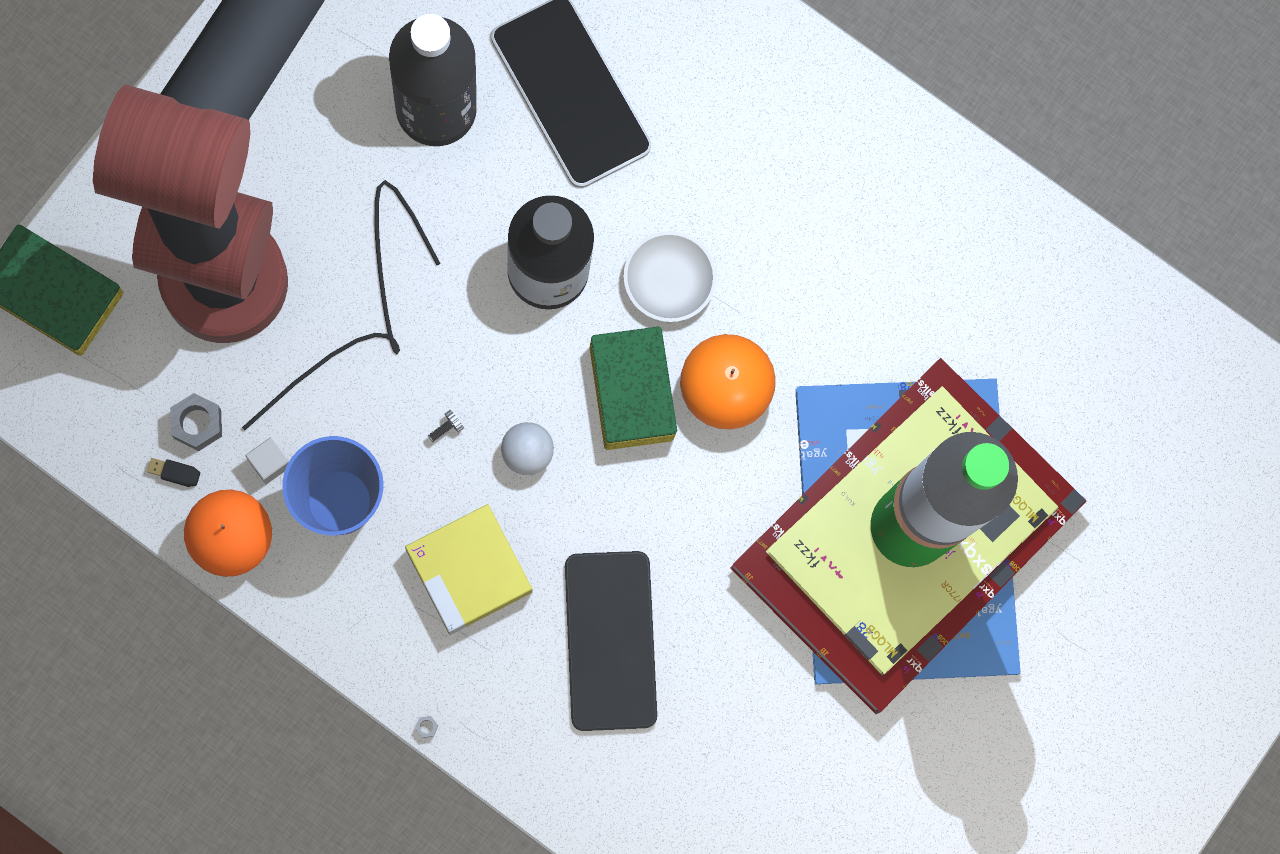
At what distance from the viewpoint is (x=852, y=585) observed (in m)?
1.89

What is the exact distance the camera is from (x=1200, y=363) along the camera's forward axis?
1991 millimetres

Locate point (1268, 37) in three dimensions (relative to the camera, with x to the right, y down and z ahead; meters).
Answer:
(0.802, -0.497, 3.032)

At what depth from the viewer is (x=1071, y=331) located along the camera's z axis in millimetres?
1990

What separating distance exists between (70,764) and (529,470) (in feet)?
3.61

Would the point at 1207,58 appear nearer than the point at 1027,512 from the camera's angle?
No

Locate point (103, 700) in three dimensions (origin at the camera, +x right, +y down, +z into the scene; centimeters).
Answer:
(-63.0, 32.1, 279.2)

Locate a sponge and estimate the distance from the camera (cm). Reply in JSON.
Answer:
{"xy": [633, 388], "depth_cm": 191.8}

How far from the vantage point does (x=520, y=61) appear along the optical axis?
1995 mm

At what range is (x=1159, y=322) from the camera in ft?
6.55

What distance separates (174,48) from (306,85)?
114 millimetres

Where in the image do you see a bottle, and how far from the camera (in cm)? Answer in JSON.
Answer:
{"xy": [958, 488], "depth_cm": 164.1}

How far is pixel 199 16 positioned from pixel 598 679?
2.127 feet

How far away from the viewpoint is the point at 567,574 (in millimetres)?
1919

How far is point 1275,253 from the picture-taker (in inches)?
117.30

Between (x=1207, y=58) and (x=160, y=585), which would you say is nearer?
(x=160, y=585)

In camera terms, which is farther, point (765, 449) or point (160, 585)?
point (160, 585)

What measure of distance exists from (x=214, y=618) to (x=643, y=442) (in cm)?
104.0

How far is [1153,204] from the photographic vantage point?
9.782 ft
